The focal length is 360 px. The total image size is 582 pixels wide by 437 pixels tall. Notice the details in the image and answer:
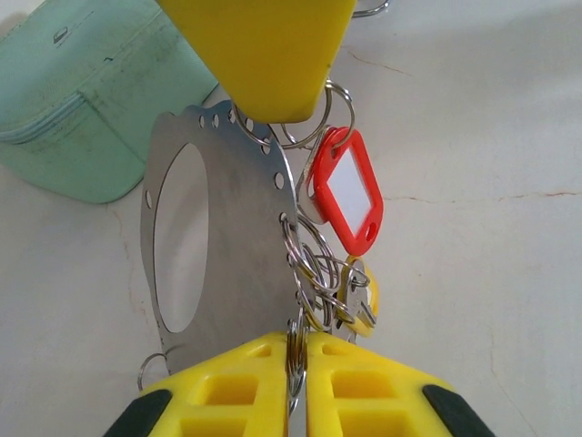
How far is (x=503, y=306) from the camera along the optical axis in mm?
171

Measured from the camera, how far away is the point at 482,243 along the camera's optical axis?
0.627 ft

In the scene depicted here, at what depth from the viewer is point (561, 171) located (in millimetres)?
200

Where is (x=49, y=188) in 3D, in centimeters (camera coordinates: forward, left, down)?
(34.2, 23.4, -2.8)

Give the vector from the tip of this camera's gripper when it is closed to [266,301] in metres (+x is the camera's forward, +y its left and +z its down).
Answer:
(0.021, 0.009, -0.008)

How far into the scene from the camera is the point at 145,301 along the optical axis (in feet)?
0.787

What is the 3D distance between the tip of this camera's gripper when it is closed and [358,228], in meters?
0.039

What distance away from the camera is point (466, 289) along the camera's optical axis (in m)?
0.181

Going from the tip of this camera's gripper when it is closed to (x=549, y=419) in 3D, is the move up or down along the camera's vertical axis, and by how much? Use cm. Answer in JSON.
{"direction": "down", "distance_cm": 4.6}

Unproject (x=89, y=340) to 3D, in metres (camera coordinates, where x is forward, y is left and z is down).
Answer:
(0.236, 0.134, 0.082)

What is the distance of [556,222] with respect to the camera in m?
0.185

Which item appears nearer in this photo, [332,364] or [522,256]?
[332,364]

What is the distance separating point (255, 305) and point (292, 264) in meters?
0.026

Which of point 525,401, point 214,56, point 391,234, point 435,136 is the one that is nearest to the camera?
point 214,56

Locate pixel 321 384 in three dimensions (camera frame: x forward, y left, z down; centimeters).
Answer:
(6.6, -0.6, 3.1)

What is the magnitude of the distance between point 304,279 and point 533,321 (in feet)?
0.419

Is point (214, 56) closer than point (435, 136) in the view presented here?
Yes

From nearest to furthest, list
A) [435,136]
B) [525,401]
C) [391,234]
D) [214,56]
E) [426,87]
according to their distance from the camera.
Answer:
1. [214,56]
2. [525,401]
3. [391,234]
4. [435,136]
5. [426,87]

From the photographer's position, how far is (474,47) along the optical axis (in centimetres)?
28.0

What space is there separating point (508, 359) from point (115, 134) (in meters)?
0.297

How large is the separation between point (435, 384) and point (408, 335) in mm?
119

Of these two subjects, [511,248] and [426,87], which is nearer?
[511,248]

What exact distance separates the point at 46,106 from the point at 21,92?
5.3cm

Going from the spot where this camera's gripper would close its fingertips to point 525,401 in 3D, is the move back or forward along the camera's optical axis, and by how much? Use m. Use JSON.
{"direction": "forward", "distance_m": 0.055}

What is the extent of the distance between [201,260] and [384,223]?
0.123m

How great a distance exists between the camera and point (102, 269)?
26.9 centimetres

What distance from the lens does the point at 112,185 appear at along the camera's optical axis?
0.976ft
